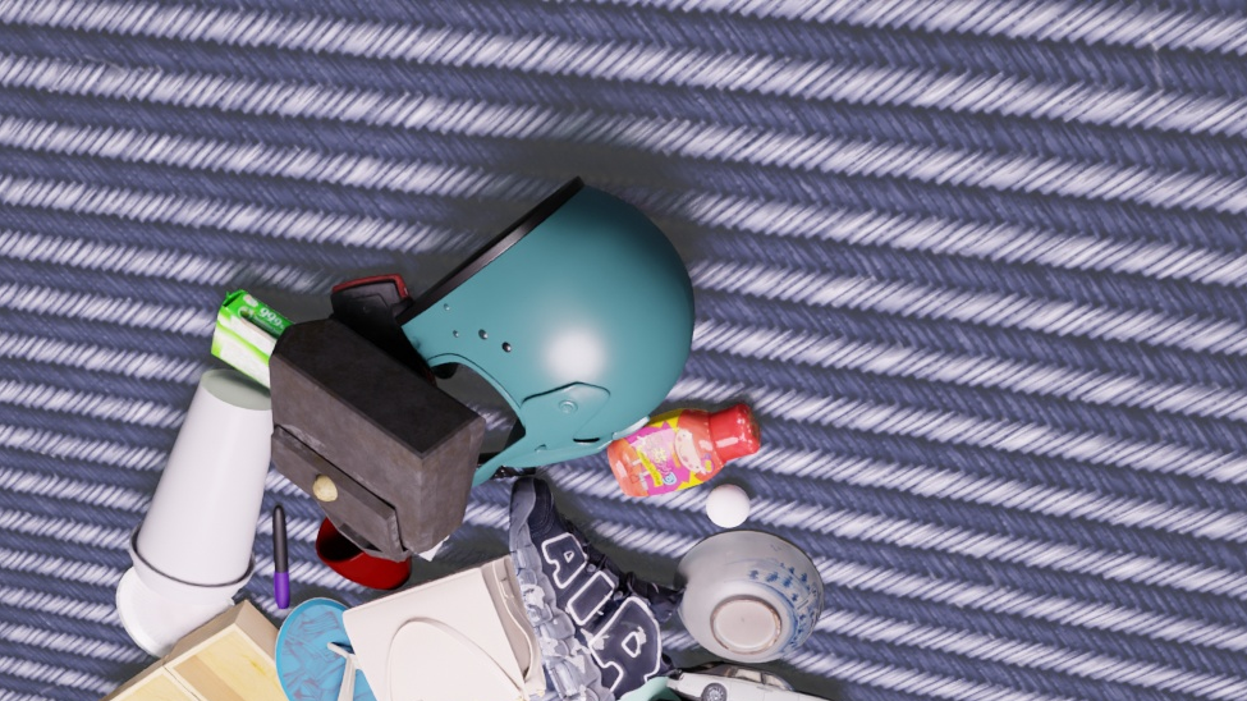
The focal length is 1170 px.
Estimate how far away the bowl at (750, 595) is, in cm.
114.0
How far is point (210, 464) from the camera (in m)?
1.12
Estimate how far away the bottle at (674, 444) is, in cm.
107.4
